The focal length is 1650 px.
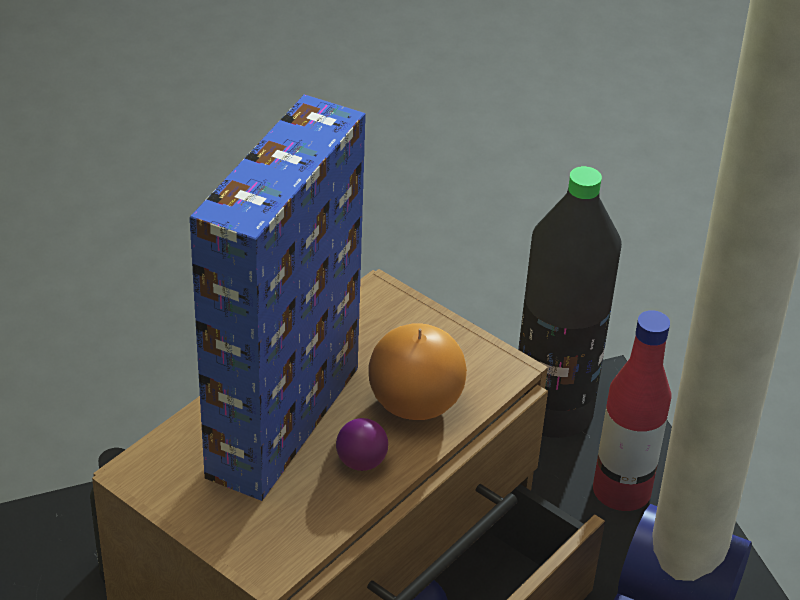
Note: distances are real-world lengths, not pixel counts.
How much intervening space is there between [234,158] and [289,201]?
7.309 ft

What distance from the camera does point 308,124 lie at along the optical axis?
126.5 cm

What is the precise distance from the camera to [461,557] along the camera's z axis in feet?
5.237

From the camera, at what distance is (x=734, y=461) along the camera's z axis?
4.305ft

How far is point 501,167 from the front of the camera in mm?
3409

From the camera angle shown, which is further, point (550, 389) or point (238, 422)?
point (550, 389)

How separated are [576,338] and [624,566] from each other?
0.912ft

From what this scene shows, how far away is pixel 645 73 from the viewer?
12.113ft

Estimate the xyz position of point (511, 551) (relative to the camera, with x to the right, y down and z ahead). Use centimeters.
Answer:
(10.8, 24.4, 160.4)

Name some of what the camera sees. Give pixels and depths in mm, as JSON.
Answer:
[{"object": "box", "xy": [278, 292], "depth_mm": 1231}, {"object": "bottle", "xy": [635, 420], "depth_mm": 1580}]

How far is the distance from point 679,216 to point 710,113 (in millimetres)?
381

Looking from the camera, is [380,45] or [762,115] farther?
[380,45]

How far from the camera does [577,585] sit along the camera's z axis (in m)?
1.531

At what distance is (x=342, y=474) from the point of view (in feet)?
4.488

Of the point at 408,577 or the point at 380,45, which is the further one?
the point at 380,45

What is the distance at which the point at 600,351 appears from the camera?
5.514ft

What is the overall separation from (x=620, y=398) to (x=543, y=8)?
243.4cm

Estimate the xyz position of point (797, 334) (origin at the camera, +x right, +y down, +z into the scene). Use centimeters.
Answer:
(73.5, 6.4, 305.9)
